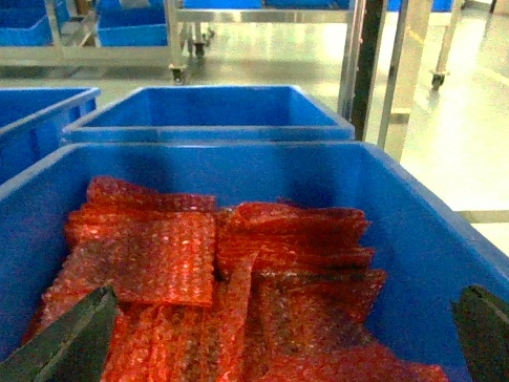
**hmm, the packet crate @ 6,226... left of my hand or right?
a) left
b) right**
a

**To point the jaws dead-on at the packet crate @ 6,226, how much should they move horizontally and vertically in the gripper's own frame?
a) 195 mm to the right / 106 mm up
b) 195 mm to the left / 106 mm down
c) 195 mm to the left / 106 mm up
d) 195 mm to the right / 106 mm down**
b

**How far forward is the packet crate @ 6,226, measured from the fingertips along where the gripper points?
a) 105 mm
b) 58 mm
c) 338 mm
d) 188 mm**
d

